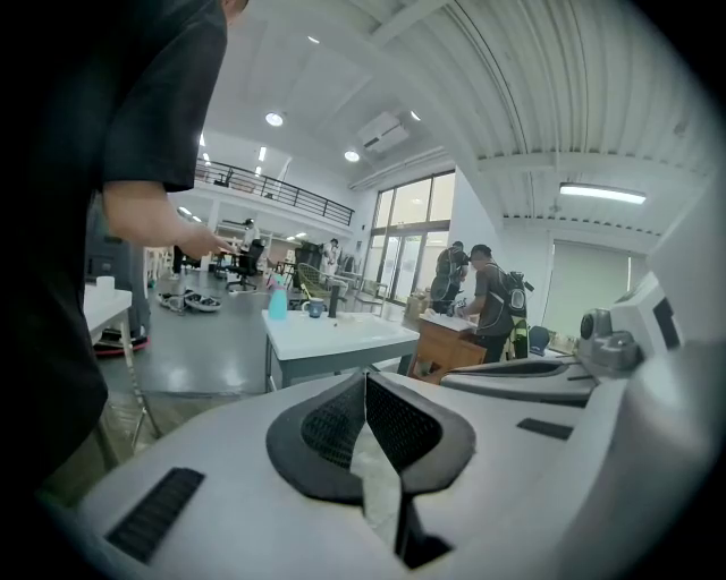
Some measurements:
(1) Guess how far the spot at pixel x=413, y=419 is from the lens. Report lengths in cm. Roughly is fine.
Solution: 6
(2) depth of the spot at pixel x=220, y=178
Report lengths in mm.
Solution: 4101
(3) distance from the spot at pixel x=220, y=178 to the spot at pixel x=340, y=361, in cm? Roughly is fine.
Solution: 705
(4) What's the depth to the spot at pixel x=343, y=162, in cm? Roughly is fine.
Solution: 588
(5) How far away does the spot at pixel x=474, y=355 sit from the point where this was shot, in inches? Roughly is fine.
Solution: 48
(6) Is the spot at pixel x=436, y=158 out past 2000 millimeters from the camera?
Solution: yes
